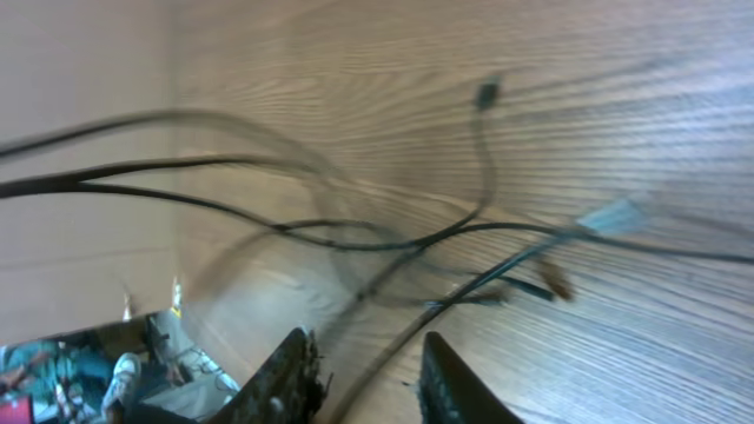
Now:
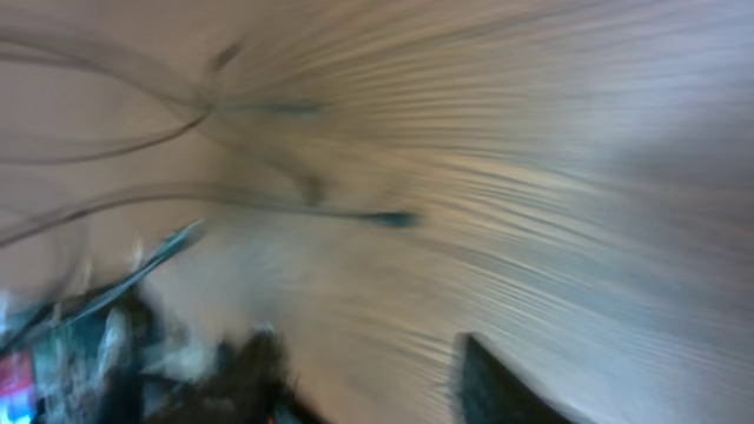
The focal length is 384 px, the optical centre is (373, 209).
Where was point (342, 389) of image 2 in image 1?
out of view
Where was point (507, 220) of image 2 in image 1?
[664, 301]
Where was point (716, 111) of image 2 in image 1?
out of view
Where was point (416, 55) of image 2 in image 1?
[559, 127]
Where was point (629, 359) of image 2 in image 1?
out of view
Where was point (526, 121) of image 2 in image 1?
[694, 201]
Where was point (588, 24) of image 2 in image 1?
out of view
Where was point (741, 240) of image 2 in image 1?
out of view
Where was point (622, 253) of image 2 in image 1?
out of view
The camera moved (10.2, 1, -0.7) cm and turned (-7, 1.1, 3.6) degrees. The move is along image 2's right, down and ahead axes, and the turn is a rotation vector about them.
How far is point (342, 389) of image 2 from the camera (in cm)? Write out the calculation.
Same point in image 1: out of view, so can't triangulate
Estimated depth ~ 45.7 cm
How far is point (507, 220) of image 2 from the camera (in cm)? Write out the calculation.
Same point in image 1: (664, 301)
Lens distortion: small
Corrected for the turn = (664, 301) rotated by (7, -1.1, -3.6) degrees = (651, 234)
Parallax in x = 651 - 507 = 144 px
Pixels from centre = 651 - 373 = 278 px
Depth = (focal length * move right - pixels from centre * move ahead) / parallax = (384 * 10.2 - 278 * (-0.7)) / 144 = (3916.8 - (-194.6)) / 144 = 4111.4 / 144 = 28.6 cm
